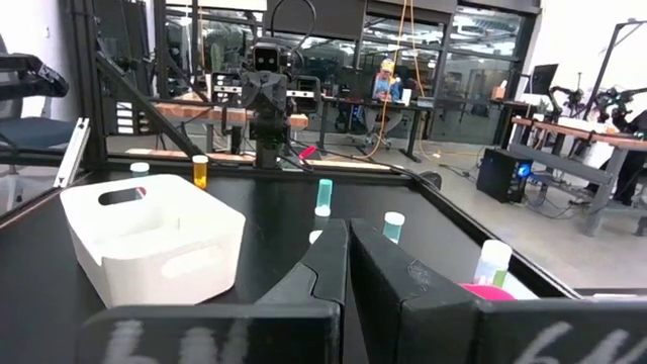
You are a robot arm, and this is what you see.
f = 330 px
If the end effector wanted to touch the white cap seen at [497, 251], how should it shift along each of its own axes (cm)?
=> right by 20.2 / down by 16.5 / forward by 24.3
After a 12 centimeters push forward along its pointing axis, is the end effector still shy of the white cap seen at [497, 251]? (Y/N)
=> Y
